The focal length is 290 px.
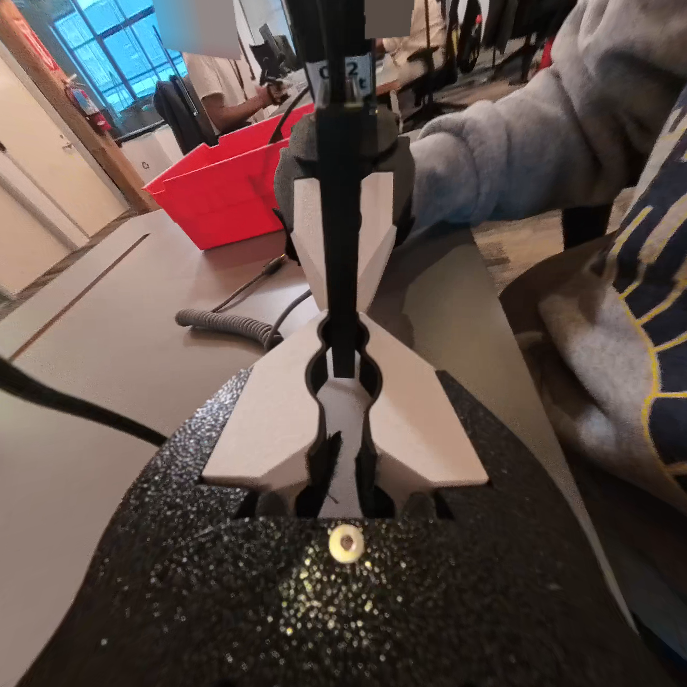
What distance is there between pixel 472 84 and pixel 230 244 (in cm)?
466.6

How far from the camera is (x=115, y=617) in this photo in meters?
0.042

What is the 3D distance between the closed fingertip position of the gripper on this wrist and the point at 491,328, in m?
0.114

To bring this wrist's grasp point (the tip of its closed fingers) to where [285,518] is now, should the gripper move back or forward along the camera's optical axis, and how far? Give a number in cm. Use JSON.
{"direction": "back", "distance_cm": 9.5}

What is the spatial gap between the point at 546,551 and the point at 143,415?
0.915ft

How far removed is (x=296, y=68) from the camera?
10.186 feet

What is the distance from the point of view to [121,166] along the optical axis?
2.897m

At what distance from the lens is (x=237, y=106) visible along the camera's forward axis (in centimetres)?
167.3

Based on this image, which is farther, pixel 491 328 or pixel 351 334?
pixel 491 328

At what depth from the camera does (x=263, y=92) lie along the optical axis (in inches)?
67.35

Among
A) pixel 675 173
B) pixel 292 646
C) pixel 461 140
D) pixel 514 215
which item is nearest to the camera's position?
pixel 292 646

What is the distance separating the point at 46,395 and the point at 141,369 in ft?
0.798

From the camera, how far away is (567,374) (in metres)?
0.231

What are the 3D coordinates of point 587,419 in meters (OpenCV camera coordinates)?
(0.159, 0.050, 0.188)

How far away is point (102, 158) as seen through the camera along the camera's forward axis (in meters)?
2.833

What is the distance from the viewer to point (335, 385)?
206 mm

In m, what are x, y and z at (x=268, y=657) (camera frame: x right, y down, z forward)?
(-0.010, 0.042, 0.038)

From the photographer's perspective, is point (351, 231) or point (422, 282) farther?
point (422, 282)

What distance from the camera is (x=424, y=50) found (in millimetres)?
2213

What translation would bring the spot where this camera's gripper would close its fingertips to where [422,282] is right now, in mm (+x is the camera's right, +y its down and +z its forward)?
(70, -39, 103)

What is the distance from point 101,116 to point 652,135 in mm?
3952

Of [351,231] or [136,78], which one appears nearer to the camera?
[351,231]

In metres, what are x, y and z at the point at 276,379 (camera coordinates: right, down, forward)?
(-0.021, 0.011, 0.091)

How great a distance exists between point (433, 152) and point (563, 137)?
0.370ft

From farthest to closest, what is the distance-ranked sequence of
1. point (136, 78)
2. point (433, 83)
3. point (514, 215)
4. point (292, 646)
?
1. point (136, 78)
2. point (433, 83)
3. point (514, 215)
4. point (292, 646)

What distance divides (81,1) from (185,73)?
1.227m

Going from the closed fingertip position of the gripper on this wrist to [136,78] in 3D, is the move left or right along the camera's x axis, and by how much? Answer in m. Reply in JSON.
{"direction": "left", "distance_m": 2.941}
